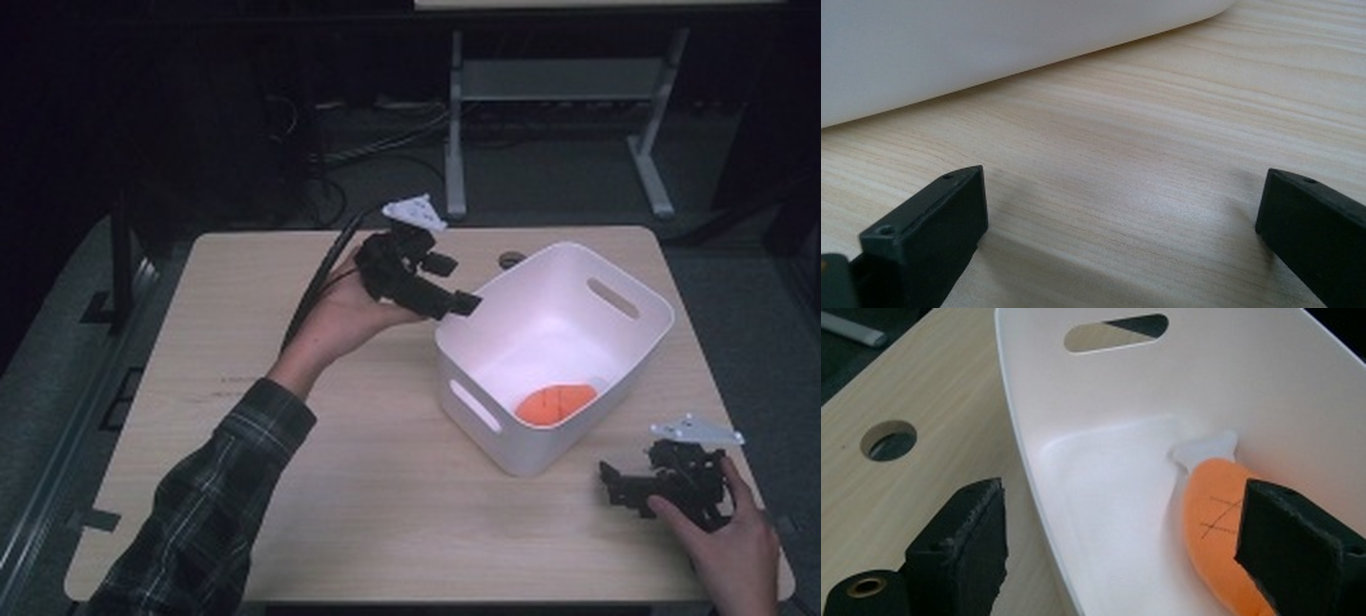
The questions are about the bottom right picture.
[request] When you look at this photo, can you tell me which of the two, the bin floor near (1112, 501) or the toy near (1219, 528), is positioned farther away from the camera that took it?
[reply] the bin floor
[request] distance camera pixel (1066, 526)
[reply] 0.313 m
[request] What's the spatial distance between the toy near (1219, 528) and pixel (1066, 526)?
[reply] 0.115 m
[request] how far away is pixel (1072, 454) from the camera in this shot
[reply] 0.353 m
